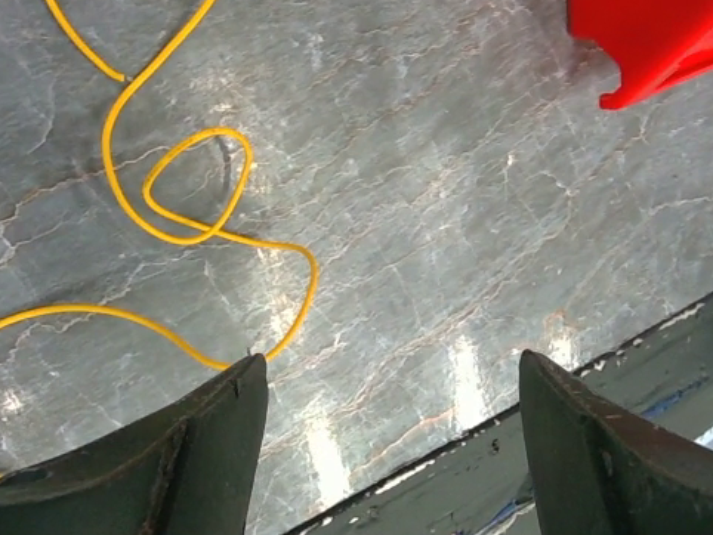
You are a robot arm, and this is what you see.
What's the distance between the surface at (317, 24) and the surface at (539, 73) in cm? Answer in JSON.
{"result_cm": 9.7}
Checking: how far is the surface at (650, 166) from my camera right now in cm? Answer in JSON.
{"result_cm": 28.1}
Who's closer to the camera, the surface at (474, 111) or the surface at (194, 220)? Answer in JSON.
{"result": "surface at (194, 220)"}
Between the surface at (650, 166) and the surface at (474, 111), how far is it in cm? Answer in JSON.
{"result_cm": 11.9}
